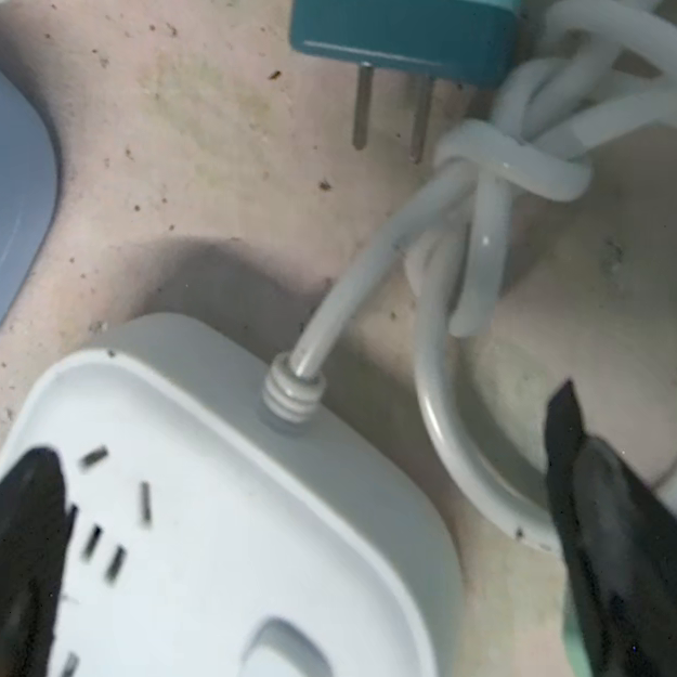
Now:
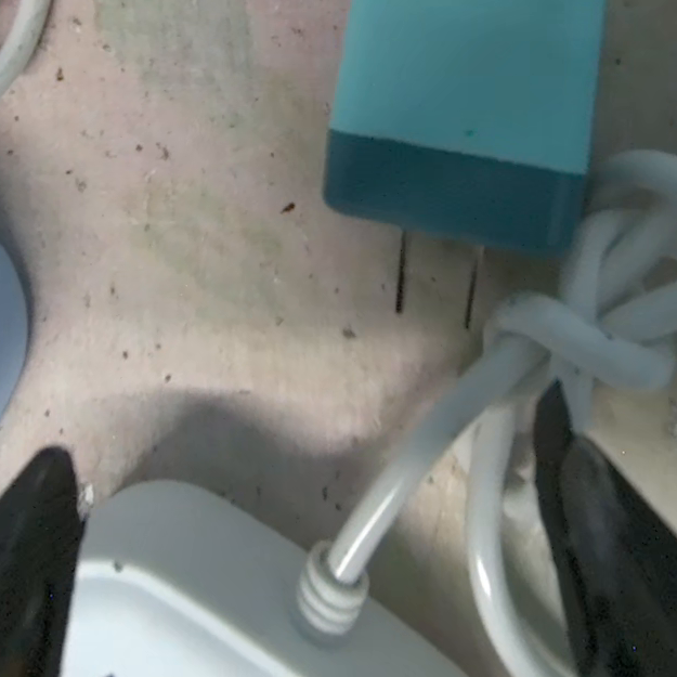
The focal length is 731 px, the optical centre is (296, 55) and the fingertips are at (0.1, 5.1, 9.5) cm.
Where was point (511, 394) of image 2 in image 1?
[451, 213]
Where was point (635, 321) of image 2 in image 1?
[558, 141]
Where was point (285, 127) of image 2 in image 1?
[274, 5]
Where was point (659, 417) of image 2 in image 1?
[596, 257]
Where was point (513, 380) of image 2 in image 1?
[451, 198]
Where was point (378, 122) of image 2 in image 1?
out of view
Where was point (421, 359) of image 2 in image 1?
[385, 206]
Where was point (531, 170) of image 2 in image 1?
[461, 3]
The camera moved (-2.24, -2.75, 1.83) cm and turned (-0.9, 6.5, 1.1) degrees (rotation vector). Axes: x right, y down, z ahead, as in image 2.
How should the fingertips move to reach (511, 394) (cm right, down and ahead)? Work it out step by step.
In image 1: (451, 213)
Lens distortion: small
Corrected for the turn = (451, 213) rotated by (0.9, -6.5, -1.1) degrees = (368, 196)
Shift in y = 196 - 394 = -198 px
Pixels from centre = 196 - 55 = 141 px
Depth = (focal length · move down - pixels from centre · move ahead) / shift = (731 · (-2.75) - 141 · 1.83) / (-198) = (-2010.25 - 258.03) / (-198) = -2268.28 / (-198) = 11.5 cm
Right of the camera ≈ 3.4 cm
Down from the camera ≈ 5.0 cm
Offset = (right, down, depth) - fingertips = (3.4, 5.0, 11.5) - (0.1, 5.1, 9.5) = (3.3, -0.1, 2.0) cm
Between the fingers? no
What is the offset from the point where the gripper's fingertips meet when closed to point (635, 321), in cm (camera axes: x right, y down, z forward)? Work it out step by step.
In image 1: (558, 141)
Lens distortion: small
Corrected for the turn = (558, 141) rotated by (0.9, -6.5, -1.1) degrees = (469, 123)
Shift in y = 123 - 321 = -198 px
Pixels from centre = 123 - 55 = 68 px
Depth = (focal length · move down - pixels from centre · move ahead) / shift = (731 · (-2.75) - 68 · 1.83) / (-198) = (-2010.25 - 124.44) / (-198) = -2134.69 / (-198) = 10.8 cm
Right of the camera ≈ 5.0 cm
Down from the camera ≈ 3.6 cm
Offset = (right, down, depth) - fingertips = (5.0, 3.6, 10.8) - (0.1, 5.1, 9.5) = (4.9, -1.5, 1.3) cm
Between the fingers? no
